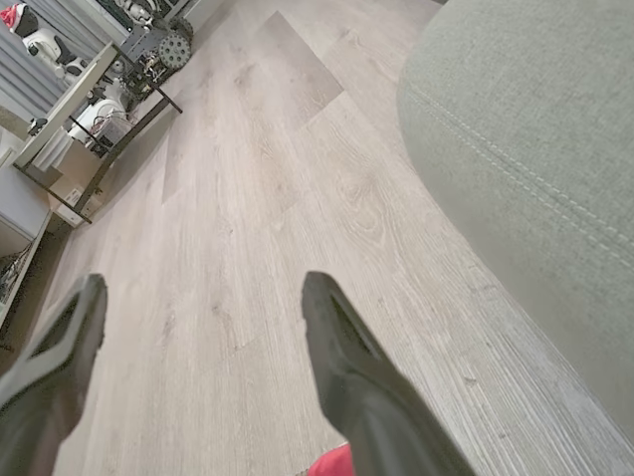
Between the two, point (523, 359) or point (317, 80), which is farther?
point (317, 80)

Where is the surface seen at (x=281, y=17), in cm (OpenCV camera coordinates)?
(-14.9, -96.1, 214.4)

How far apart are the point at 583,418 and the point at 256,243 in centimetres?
72.3

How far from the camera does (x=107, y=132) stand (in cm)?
276.7

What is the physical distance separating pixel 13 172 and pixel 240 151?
137.3 centimetres

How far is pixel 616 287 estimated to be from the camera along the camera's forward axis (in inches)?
9.80

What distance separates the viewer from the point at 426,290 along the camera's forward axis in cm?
77.3

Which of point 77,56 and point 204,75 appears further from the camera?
point 77,56

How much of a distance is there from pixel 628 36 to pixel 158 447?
943 millimetres

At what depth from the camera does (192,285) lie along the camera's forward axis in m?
1.230

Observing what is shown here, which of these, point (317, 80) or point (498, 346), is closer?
point (498, 346)

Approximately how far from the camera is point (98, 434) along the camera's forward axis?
1.104m

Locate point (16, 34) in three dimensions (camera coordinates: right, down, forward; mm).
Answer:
(-1925, -1327, 2833)

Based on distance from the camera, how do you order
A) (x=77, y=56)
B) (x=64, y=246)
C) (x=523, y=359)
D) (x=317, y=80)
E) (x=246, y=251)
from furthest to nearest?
(x=77, y=56), (x=64, y=246), (x=317, y=80), (x=246, y=251), (x=523, y=359)

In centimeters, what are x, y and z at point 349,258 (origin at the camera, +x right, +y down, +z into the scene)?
(5.4, 3.6, 91.6)

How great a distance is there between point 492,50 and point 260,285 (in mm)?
749

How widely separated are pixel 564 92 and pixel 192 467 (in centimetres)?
80.2

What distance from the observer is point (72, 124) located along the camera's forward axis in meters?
2.492

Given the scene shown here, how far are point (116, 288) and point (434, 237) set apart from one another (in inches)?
43.82

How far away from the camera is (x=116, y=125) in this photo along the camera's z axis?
2796 mm

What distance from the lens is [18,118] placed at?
2.593 metres

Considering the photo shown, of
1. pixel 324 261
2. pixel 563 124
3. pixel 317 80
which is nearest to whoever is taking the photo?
pixel 563 124

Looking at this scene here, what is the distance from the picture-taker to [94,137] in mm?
2545
